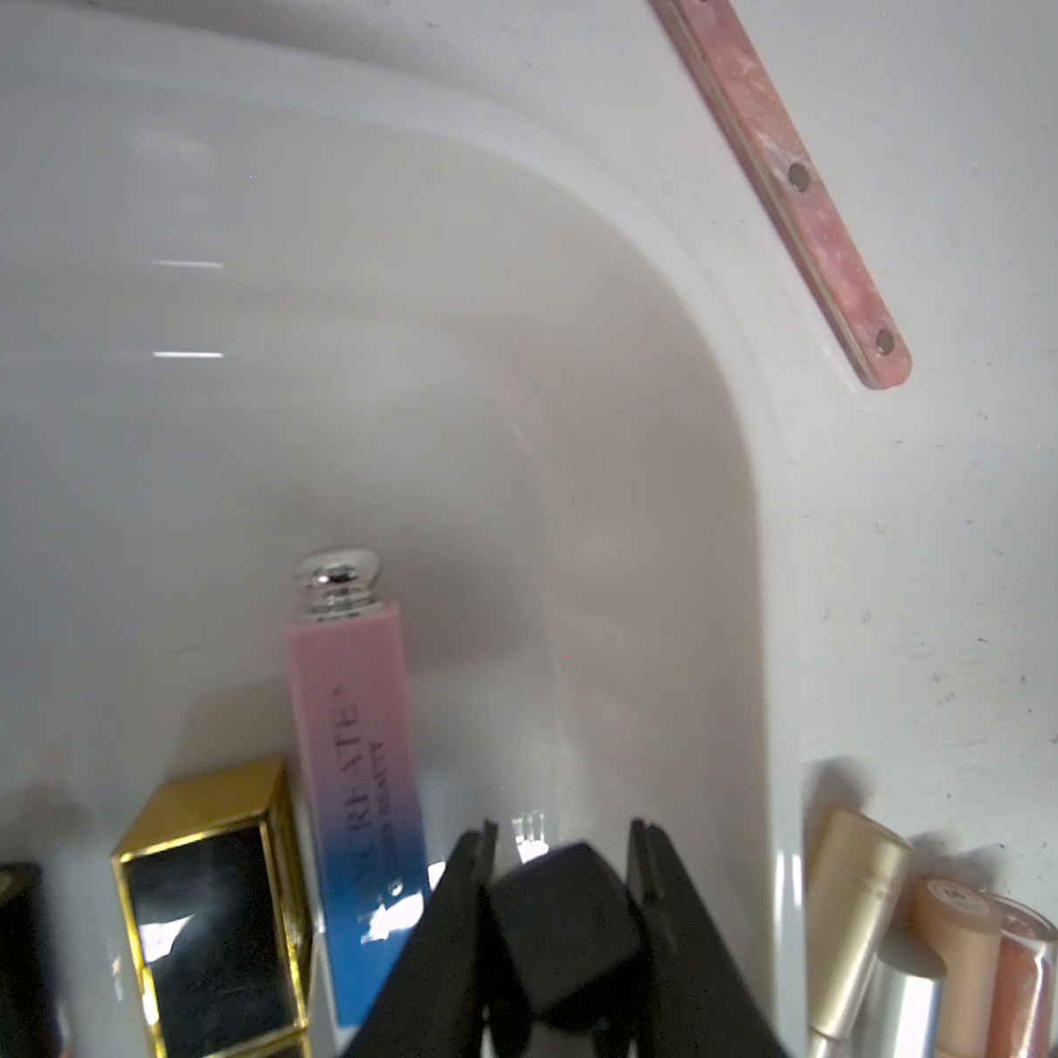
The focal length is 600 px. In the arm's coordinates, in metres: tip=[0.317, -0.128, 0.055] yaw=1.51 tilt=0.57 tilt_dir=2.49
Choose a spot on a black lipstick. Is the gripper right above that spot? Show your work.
Black lipstick: pixel (569, 924)
Going straight down, the gripper lands at: (565, 853)
Gap right in the image: about -0.007 m
Gap up in the image: about 0.004 m
Image right, in the arm's axes = (cos(yaw), sin(yaw)) = (cos(1.51), sin(1.51)) = (0.061, 0.998)
Image up, in the arm's axes = (-sin(yaw), cos(yaw)) = (-0.998, 0.061)
Move = gap right * image right + gap up * image up = -0.007 * (0.061, 0.998) + 0.004 * (-0.998, 0.061) = (-0.004, -0.007) m
Target = tip + move = (0.317, -0.128) + (-0.004, -0.007) = (0.313, -0.135) m
Length of the move = sqrt((-0.004)^2 + (-0.007)^2) = 0.008 m
Lined up (within 0.02 m)? 0.008 < 0.02, so yes
